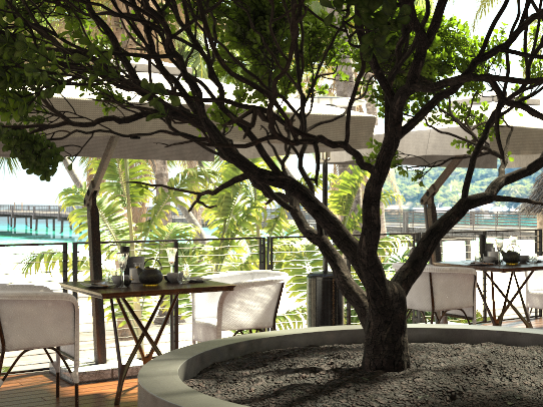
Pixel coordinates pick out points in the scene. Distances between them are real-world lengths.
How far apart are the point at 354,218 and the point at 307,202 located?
39.7 ft

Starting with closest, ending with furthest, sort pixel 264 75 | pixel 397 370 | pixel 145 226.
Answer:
pixel 397 370 < pixel 264 75 < pixel 145 226

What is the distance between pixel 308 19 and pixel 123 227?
407 inches

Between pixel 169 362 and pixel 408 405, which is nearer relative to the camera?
pixel 408 405

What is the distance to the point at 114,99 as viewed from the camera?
3.24 metres

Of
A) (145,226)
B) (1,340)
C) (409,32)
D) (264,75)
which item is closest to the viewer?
(409,32)

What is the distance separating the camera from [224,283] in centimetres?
618

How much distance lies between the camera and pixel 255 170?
2555 mm

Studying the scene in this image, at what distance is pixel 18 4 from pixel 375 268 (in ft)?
4.72

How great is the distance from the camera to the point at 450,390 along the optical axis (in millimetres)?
2190

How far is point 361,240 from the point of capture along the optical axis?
236 cm

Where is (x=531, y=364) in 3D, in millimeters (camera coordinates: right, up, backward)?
(764, -474, -2558)

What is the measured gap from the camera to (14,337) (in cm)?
557

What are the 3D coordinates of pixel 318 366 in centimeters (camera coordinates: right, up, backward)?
(14, -48, -261)

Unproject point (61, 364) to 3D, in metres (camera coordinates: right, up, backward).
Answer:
(-1.57, -1.21, -6.89)

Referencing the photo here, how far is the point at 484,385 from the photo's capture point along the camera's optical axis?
2240 millimetres

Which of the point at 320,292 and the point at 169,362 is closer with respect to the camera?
the point at 169,362

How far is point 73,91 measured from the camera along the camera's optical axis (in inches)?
196

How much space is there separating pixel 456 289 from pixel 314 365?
4.85 metres

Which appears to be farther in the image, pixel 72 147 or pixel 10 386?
pixel 72 147

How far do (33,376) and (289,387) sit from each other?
5.01 metres

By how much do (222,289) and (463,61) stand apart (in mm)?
2837

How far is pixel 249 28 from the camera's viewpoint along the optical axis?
3.61 meters
